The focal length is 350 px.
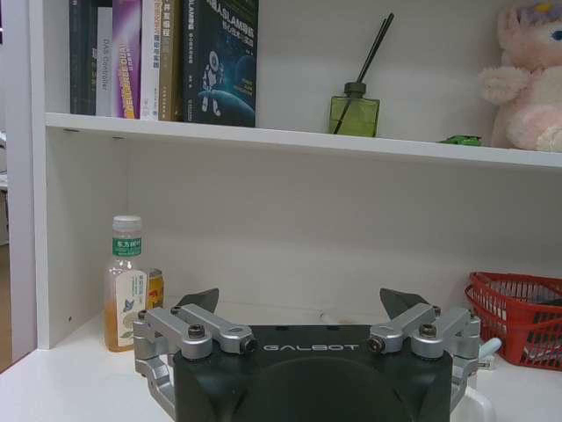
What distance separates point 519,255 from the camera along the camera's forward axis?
70.6 centimetres

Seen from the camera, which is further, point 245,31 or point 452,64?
point 452,64

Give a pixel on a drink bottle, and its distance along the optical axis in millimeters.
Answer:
[126, 281], 506 millimeters

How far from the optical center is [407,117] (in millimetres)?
677

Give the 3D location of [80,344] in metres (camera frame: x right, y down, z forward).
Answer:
(-0.313, 0.197, 0.532)

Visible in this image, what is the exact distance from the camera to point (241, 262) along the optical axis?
28.60 inches

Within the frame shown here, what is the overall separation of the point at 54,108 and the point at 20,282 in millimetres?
475

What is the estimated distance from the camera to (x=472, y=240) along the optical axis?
27.72 inches

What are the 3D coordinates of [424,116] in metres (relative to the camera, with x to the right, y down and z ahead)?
(0.279, -0.197, 0.675)

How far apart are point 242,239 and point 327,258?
0.18 m

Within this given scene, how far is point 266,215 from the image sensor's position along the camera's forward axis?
71.0 centimetres

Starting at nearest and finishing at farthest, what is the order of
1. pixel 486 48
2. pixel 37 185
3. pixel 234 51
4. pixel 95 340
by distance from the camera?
1. pixel 37 185
2. pixel 95 340
3. pixel 234 51
4. pixel 486 48

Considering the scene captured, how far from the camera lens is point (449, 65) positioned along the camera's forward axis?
2.160 ft

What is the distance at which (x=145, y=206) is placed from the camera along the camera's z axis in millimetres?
717

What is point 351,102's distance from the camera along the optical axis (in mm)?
634

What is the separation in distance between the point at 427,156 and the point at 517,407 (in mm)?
364

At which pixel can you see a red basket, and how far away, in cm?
[518,317], 55.3 cm

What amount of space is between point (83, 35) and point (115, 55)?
0.167 feet

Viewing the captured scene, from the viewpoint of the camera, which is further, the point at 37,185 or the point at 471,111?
the point at 471,111
